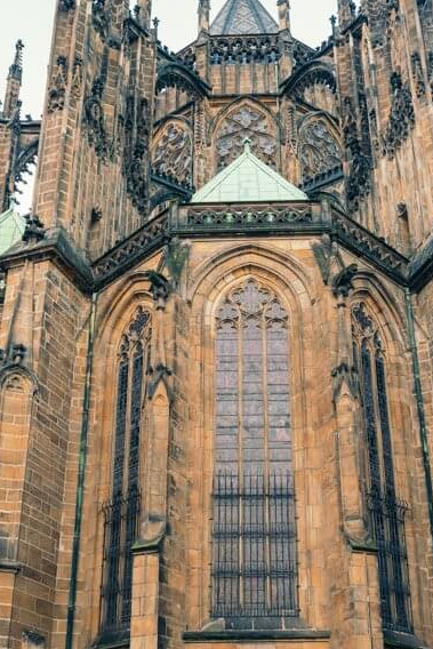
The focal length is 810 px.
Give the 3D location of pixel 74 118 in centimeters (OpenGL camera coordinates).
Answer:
(-352, 510, -2085)

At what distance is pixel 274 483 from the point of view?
50.8ft

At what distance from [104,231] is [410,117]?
27.6ft

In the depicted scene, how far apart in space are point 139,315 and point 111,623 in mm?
6739

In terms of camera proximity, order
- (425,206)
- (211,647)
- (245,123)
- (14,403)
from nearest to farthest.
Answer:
1. (211,647)
2. (14,403)
3. (425,206)
4. (245,123)

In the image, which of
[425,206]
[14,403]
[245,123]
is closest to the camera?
[14,403]

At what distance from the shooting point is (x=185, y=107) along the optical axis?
3114 cm

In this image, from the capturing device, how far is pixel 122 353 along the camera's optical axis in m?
18.4

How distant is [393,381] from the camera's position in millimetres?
17902

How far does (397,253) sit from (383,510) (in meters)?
6.61

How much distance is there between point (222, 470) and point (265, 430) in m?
1.20

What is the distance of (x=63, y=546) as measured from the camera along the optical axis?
16.1m

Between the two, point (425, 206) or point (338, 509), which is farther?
point (425, 206)

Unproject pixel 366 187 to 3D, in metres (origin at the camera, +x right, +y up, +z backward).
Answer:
(4.31, 3.89, -23.52)

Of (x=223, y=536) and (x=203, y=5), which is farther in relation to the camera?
(x=203, y=5)

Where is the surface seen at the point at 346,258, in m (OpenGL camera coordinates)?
(2.92, 1.45, -18.19)

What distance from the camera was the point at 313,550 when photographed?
1462cm

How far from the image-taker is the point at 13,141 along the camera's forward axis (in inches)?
1276

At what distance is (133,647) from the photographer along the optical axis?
42.9 ft

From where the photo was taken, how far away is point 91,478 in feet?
55.7

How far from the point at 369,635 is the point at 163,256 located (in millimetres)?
8843

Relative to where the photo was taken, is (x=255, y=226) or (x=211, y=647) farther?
(x=255, y=226)

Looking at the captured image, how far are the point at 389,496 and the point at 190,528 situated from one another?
14.0 feet
